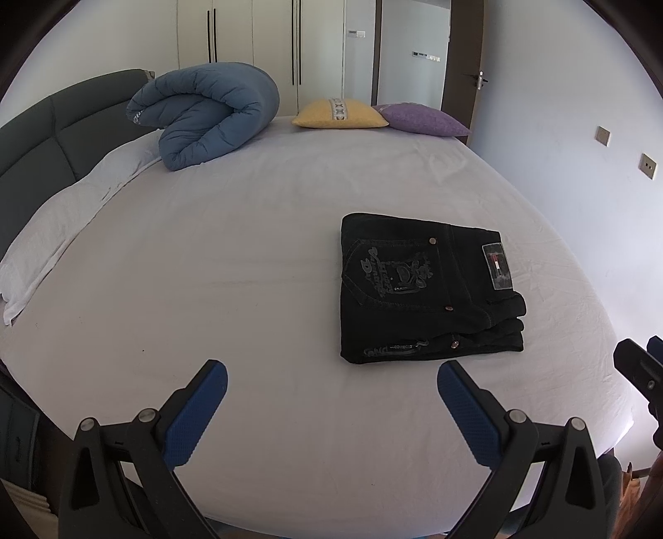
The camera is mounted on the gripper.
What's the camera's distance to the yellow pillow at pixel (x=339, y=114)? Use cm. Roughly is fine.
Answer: Approx. 98 cm
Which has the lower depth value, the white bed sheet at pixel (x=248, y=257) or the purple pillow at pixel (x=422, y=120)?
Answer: The white bed sheet
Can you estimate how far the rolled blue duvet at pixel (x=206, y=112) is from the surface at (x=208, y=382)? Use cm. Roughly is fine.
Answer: Approx. 104 cm
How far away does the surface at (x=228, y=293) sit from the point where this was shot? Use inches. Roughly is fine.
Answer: Approx. 14 in
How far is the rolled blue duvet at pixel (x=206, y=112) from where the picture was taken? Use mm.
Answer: Approx. 732 mm
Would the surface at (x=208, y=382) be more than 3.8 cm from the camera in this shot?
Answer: Yes
